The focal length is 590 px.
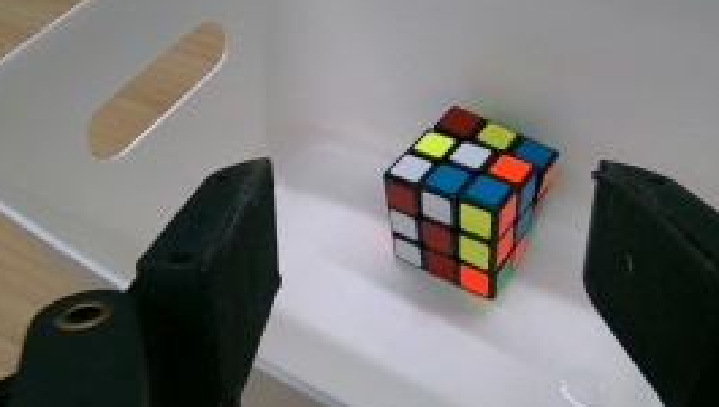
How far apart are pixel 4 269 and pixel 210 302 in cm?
31.5

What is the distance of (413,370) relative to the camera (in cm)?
26.7

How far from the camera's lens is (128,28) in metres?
0.230

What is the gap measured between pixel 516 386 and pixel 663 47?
0.151 meters

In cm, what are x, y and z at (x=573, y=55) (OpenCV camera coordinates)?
(8.7, -6.0, 23.4)

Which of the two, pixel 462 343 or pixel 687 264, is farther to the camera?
pixel 462 343

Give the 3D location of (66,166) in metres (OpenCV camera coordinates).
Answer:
(-0.110, -0.014, 0.226)

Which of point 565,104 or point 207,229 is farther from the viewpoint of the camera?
point 565,104

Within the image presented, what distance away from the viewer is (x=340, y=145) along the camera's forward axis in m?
0.343

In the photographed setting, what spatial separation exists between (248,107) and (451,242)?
127mm

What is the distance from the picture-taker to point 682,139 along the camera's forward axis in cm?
22.9

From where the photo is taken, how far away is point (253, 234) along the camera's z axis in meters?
0.088

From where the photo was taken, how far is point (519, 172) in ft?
0.825

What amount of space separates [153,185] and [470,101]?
0.151 meters

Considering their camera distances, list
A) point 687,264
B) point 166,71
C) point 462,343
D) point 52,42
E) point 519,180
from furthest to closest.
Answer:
point 166,71 → point 462,343 → point 519,180 → point 52,42 → point 687,264

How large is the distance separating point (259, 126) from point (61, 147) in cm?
11.6

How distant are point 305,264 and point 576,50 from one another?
16.6 centimetres

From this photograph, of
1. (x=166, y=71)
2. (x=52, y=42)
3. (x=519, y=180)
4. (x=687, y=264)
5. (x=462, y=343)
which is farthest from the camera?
(x=166, y=71)

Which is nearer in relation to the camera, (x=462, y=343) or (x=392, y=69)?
(x=462, y=343)

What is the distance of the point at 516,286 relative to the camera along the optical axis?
28.6cm

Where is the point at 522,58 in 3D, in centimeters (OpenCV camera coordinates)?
(7.0, -6.2, 24.9)

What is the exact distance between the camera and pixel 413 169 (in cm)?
25.9

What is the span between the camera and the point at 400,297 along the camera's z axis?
29.0 centimetres
